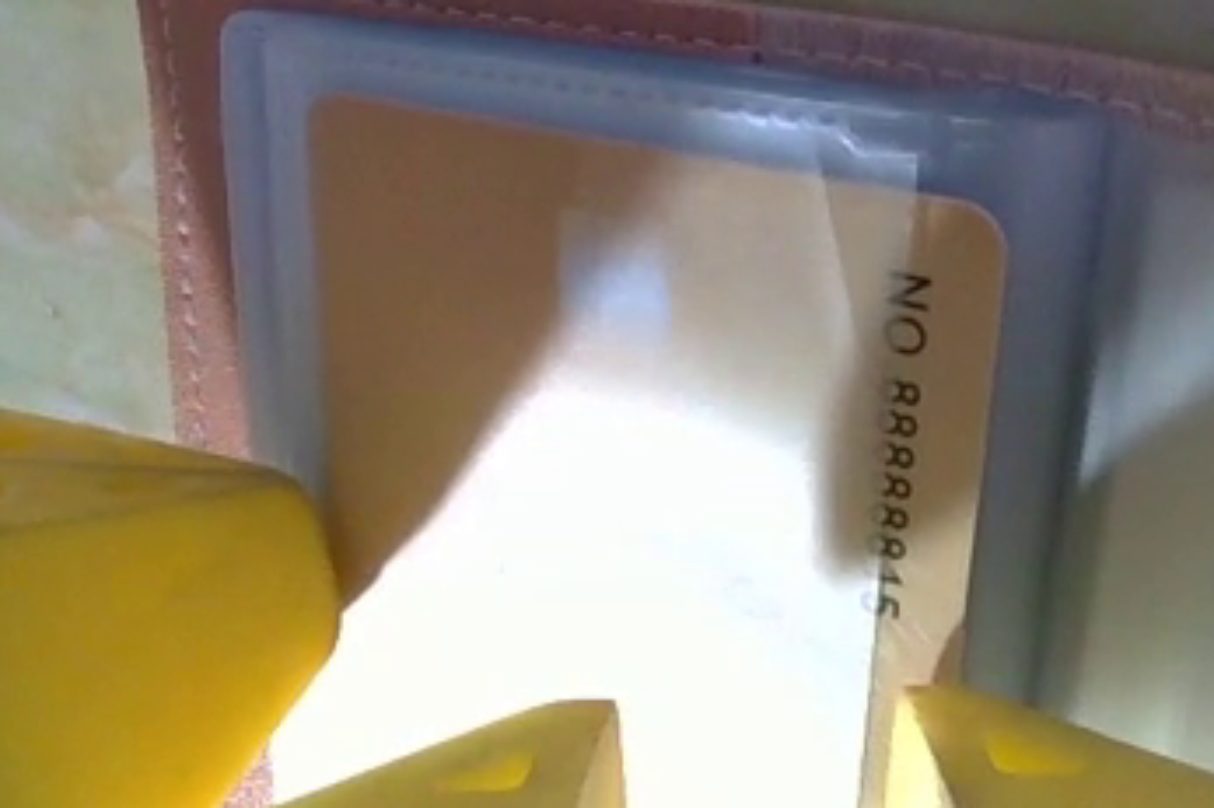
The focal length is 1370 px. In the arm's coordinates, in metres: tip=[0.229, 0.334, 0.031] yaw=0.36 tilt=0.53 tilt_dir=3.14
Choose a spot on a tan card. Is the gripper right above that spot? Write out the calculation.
Tan card: pixel (662, 400)
Where the gripper would land: (796, 720)
Error right in the image ≈ -0.009 m
Error up in the image ≈ 0.024 m
Image right, in the arm's axes = (cos(yaw), sin(yaw)) = (cos(0.36), sin(0.36)) = (0.936, 0.352)
Image up, in the arm's axes = (-sin(yaw), cos(yaw)) = (-0.352, 0.936)
Move = error right × image right + error up × image up = -0.009 × (0.936, 0.352) + 0.024 × (-0.352, 0.936) = (-0.017, 0.019) m
Target = tip + move = (0.229, 0.334) + (-0.017, 0.019) = (0.212, 0.353) m
Length of the move = √((-0.017)² + 0.019²) = 0.025 m
Lined up (within 0.02 m)? 0.025 ≥ 0.02, so no
